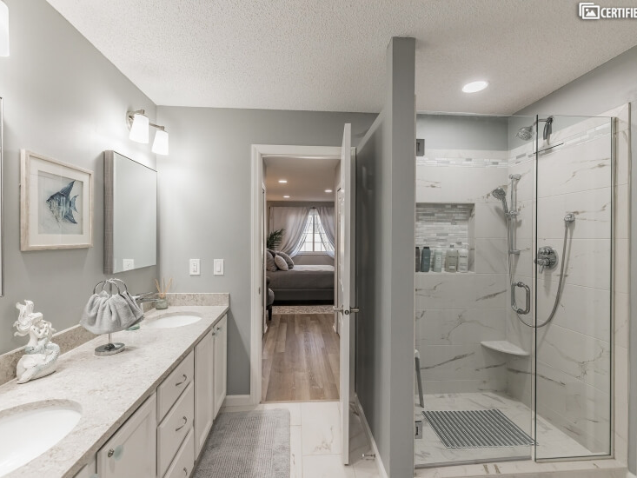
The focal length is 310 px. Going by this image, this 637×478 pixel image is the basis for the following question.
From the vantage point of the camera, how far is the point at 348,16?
149cm

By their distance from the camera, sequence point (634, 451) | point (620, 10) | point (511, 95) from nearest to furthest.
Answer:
point (620, 10)
point (634, 451)
point (511, 95)

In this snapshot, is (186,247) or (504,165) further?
(186,247)

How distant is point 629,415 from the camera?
1.72 metres

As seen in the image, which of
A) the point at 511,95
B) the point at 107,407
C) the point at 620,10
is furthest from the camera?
the point at 511,95

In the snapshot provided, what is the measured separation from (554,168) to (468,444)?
185cm

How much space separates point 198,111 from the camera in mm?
2523

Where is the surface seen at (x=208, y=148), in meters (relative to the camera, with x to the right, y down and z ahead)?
(-0.90, -0.74, 2.53)

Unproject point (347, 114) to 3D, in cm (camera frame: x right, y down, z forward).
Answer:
(24, -105, 261)

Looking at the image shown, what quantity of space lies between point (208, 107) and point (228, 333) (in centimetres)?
186

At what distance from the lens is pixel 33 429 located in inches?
39.2

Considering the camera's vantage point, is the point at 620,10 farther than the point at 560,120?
No

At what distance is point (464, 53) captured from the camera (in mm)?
1757

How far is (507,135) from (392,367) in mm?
1710

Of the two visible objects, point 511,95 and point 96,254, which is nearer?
point 96,254

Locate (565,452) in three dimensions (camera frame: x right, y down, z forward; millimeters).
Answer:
(1501, 1299, 1870)

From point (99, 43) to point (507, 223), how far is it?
2.76 meters

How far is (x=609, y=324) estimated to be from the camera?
183cm

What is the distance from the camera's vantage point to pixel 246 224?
8.38 ft

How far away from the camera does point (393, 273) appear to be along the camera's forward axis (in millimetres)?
1626

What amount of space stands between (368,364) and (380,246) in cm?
93

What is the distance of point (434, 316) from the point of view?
7.26 feet

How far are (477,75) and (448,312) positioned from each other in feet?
5.28
